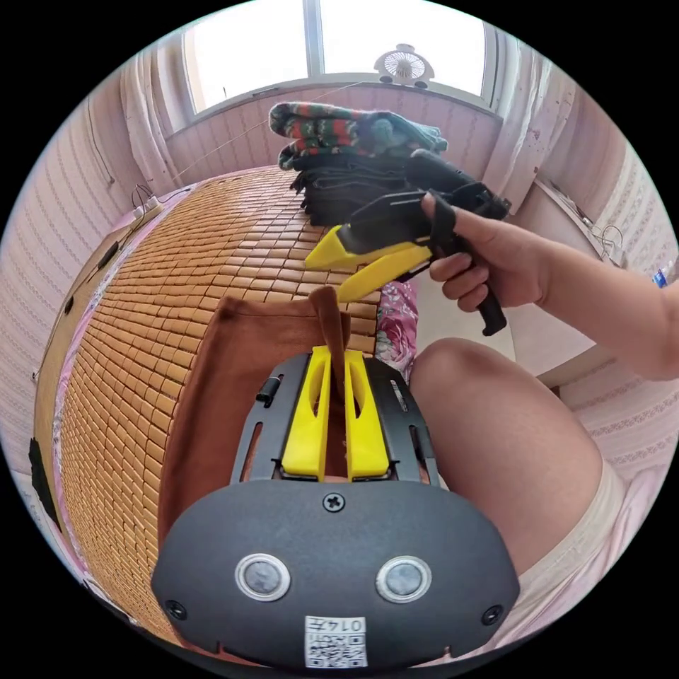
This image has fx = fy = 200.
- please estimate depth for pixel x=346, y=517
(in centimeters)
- around 4.2 centimeters
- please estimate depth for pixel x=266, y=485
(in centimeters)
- around 4.8 centimeters
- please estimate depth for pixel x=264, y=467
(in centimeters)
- around 5.8 centimeters
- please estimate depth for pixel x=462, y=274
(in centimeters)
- around 13.6 centimeters
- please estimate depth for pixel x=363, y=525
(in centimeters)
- around 4.0 centimeters
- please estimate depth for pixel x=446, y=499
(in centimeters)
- around 4.4 centimeters
